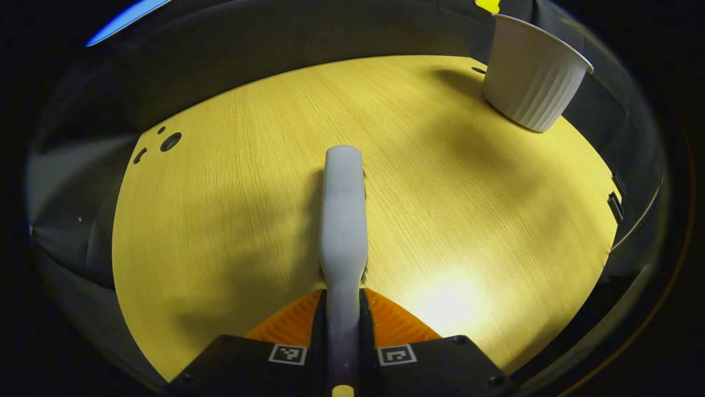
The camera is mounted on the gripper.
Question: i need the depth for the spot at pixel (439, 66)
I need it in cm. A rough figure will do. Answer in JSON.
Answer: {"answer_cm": 45}

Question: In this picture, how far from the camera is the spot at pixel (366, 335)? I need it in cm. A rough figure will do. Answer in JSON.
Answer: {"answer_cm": 8}

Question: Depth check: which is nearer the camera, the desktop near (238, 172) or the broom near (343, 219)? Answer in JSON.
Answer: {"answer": "broom"}

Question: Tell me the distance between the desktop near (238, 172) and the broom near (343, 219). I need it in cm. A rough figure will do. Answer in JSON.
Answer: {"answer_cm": 18}

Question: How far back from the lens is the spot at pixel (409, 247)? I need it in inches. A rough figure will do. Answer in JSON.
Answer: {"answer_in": 8}

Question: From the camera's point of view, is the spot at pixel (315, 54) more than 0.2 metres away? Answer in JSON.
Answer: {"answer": true}

